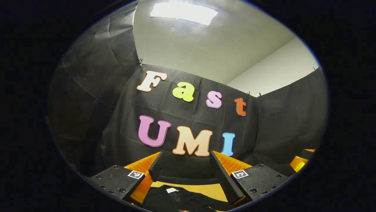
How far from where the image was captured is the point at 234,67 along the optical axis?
181.0 centimetres

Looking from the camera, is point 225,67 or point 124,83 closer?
point 124,83

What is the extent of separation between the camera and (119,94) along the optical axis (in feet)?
2.517

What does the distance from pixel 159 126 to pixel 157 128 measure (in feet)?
0.096

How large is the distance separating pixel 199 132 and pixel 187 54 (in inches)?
69.03

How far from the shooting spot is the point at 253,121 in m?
0.792

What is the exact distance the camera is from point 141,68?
0.982m

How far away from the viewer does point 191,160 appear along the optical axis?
2.233 ft

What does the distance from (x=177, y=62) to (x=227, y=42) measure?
1229 mm

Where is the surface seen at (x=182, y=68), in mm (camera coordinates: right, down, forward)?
(-131, -1072, 2111)

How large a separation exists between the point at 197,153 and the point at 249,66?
2.307 meters

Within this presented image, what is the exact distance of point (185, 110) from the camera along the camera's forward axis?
33.89 inches

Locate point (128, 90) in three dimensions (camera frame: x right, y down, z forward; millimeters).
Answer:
(-628, -190, 829)

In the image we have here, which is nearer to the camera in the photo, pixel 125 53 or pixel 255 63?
pixel 125 53

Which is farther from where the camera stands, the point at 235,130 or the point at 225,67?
the point at 225,67

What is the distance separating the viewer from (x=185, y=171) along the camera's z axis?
63.1 centimetres

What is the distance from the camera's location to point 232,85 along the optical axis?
2.107 m
